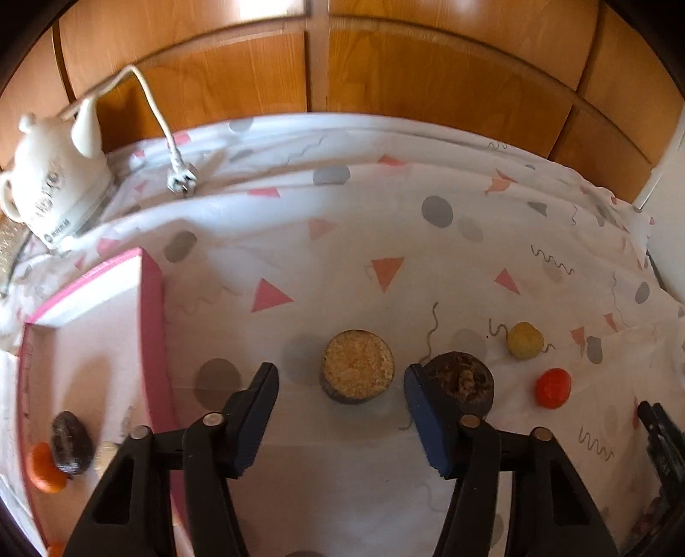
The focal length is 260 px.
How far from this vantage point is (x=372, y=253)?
18.8 centimetres

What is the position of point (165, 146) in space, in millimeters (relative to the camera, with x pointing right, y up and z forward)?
(-227, 198, 243)

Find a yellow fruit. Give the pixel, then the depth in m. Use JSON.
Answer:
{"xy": [525, 339], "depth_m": 0.141}

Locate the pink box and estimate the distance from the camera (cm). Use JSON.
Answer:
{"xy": [152, 326], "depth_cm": 13.0}

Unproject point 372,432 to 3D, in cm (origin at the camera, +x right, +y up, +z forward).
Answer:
(1.7, -7.1, 12.6)

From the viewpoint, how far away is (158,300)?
14.8 centimetres

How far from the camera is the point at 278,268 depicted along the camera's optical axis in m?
0.176

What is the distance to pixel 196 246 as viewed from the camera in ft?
0.590

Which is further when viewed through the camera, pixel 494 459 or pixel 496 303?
pixel 496 303

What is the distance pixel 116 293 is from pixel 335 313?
176mm

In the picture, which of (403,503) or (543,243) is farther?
(543,243)

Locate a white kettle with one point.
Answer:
[52, 180]

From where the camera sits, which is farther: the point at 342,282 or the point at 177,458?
the point at 342,282

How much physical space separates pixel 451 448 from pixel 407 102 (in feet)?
1.142

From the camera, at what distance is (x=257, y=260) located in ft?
0.584

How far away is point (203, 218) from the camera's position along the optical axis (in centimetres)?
18.5

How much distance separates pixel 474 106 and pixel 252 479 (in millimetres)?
434

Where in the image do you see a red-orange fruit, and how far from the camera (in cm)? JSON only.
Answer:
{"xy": [553, 387], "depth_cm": 12.2}

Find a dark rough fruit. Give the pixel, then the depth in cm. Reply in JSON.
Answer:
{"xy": [463, 381], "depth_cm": 12.0}

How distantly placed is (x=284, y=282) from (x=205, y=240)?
7.7cm

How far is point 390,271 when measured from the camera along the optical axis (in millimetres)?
181

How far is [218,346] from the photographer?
0.144 metres
